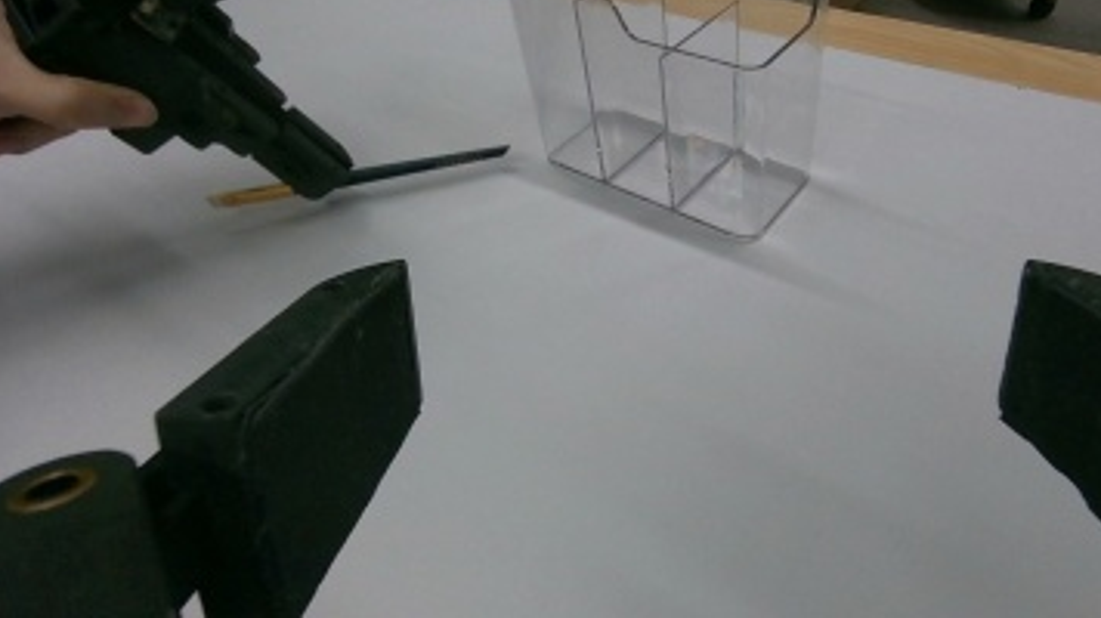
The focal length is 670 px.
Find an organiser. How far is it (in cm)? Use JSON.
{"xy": [647, 125], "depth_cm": 29.0}
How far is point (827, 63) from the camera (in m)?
0.40
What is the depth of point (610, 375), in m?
0.25
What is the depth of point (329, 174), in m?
0.32
